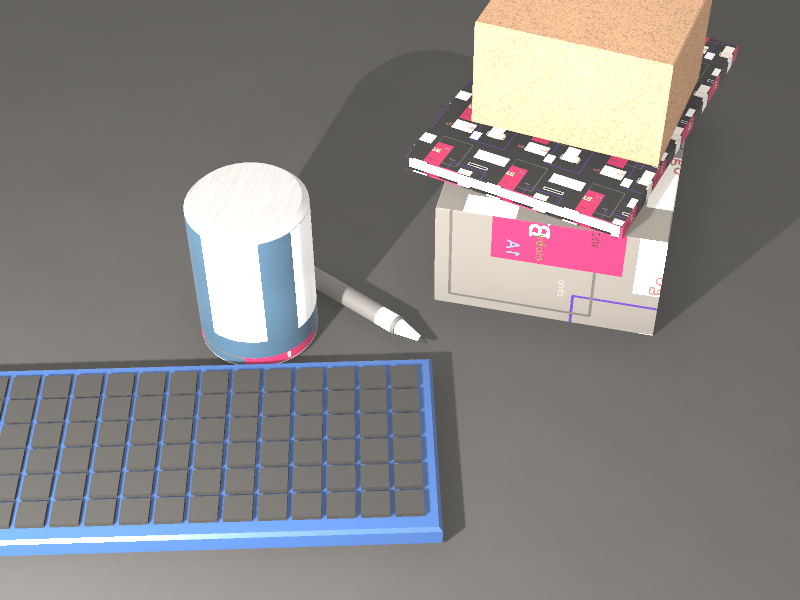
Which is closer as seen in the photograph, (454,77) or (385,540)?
(385,540)

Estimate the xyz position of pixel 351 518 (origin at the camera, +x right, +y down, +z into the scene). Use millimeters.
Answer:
(-27, 120, 758)

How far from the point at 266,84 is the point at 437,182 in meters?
0.179

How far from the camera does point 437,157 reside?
2.833 feet

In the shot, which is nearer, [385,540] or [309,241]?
[385,540]

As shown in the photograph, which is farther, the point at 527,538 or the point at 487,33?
the point at 487,33

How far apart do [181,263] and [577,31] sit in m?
0.306

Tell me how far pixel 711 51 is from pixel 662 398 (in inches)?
10.24

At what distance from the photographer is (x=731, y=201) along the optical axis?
97.0 centimetres

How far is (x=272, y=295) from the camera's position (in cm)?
81.4

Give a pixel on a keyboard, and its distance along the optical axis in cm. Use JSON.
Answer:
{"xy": [218, 457], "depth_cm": 78.6}

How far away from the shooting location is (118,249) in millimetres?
939

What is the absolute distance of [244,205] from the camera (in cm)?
80.1

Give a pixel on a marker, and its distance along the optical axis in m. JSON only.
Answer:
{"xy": [364, 306], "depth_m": 0.881}

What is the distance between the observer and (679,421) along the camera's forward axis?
82.4 cm

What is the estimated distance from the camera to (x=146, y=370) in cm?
83.9

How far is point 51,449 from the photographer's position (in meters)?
0.791

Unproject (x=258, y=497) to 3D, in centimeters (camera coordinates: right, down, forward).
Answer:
(-7.9, 11.0, 76.5)

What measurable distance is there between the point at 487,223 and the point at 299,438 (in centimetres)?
17.6
